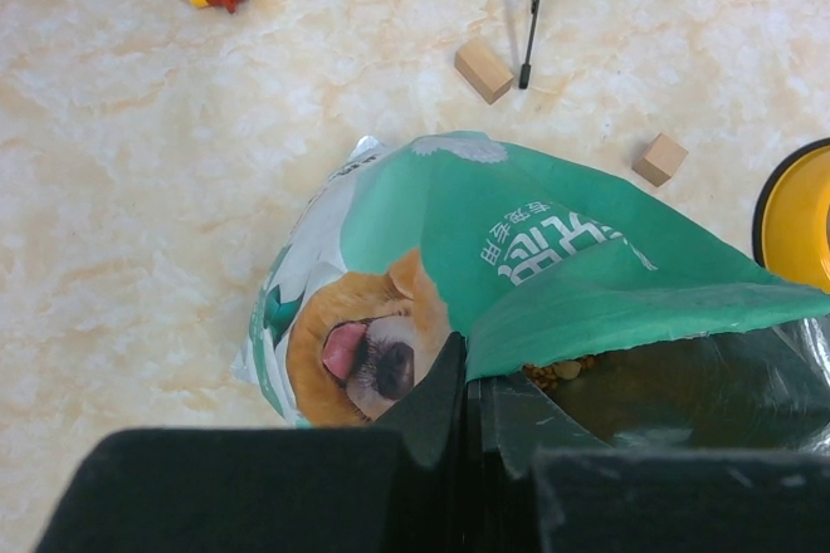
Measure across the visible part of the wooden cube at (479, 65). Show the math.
Real size ≈ 5.4 cm
Edge pixels: (462, 46), (504, 92)
Apparent size = √((504 − 462)² + (92 − 46)²) = 62 px
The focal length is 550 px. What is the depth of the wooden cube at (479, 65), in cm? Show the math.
Depth = focal length × real size / apparent size = 550 × 5.4 / 62 = 47.9 cm
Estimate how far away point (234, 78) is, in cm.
47.9
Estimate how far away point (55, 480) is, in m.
0.42
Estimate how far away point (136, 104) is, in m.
0.47
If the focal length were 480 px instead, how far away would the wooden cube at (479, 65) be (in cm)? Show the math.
Depth = focal length × real size / apparent size = 480 × 5.4 / 62 = 41.8 cm
